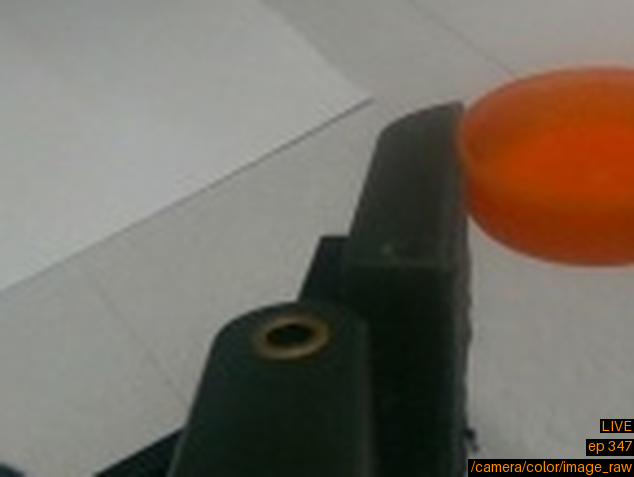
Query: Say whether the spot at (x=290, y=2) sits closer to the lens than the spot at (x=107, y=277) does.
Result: Nope
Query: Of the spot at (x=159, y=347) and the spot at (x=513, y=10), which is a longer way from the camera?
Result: The spot at (x=513, y=10)
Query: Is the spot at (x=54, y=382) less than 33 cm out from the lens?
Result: Yep
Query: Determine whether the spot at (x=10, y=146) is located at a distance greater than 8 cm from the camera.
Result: Yep
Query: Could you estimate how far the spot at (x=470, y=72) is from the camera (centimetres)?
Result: 19.9 cm
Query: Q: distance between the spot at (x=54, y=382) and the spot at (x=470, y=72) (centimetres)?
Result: 9.9 cm
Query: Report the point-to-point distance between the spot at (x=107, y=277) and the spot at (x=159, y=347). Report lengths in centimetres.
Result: 1.9 cm
